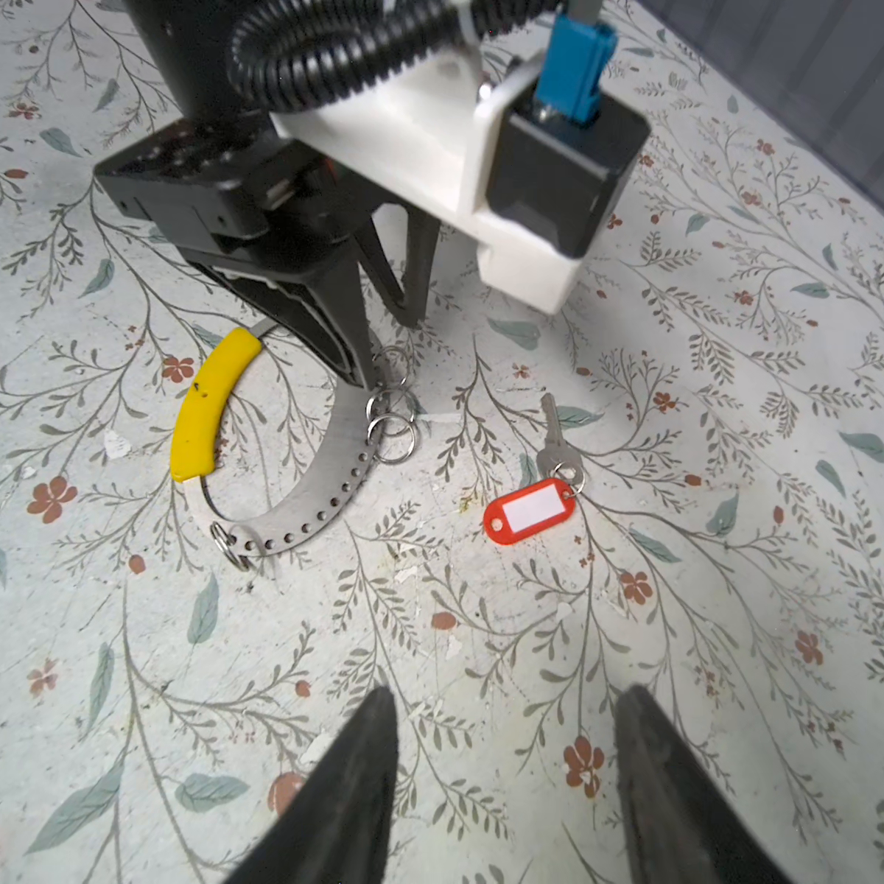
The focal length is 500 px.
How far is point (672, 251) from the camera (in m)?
0.356
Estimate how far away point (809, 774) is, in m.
0.218
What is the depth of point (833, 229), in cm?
40.1
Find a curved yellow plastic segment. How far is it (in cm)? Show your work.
Pixel: (214, 406)
Opposite edges: (180, 483), (241, 328)
Span in the image = sqrt((241 - 180)^2 + (483 - 328)^2) = 167 px
Real span ≈ 8.1 cm
Depth = focal length * real span / span in the image = 500 * 8.1 / 167 = 24.3 cm
